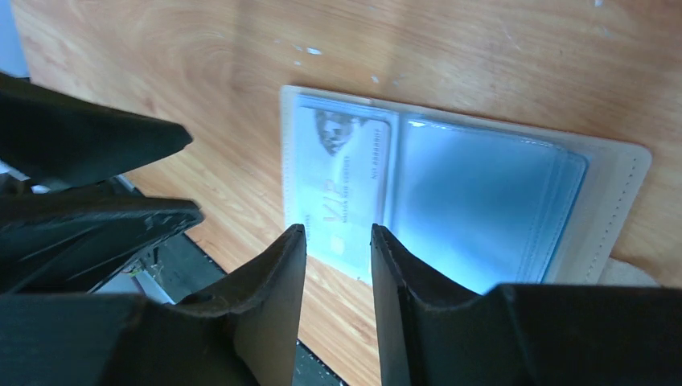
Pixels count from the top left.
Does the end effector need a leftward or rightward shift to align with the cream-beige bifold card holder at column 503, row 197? right
